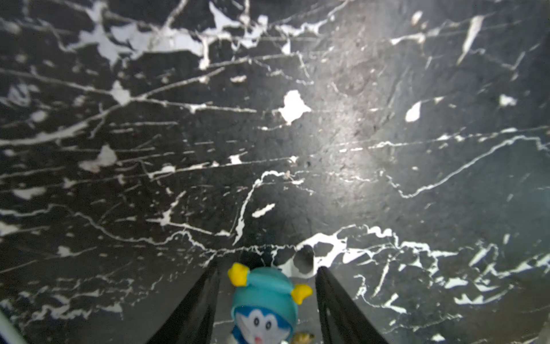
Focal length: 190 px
- distance from fingertips to the teal-hooded blue-and-white toy at pixel column 268, row 299: 1.8 centimeters
